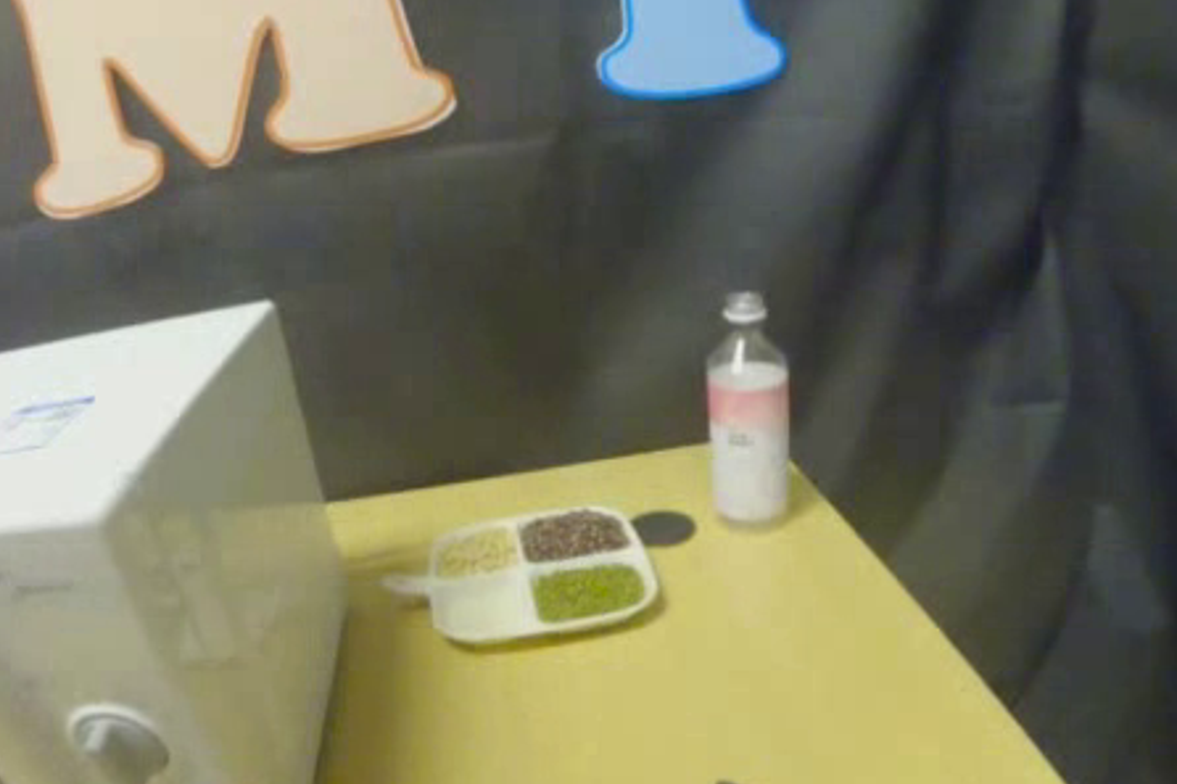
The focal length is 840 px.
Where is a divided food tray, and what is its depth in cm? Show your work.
Location: (539, 574)
Endpoints: (409, 595), (646, 558)
Size in the image = √((646 - 409)² + (595 - 558)²) = 240 px
True size ≈ 17.7 cm
Distance = focal length × true size / size in the image = 840 × 17.7 / 240 = 62.0 cm
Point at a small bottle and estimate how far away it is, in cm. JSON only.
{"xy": [750, 376], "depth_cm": 57.2}
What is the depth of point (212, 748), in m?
0.325
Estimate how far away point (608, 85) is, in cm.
62.0
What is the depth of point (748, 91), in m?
0.622
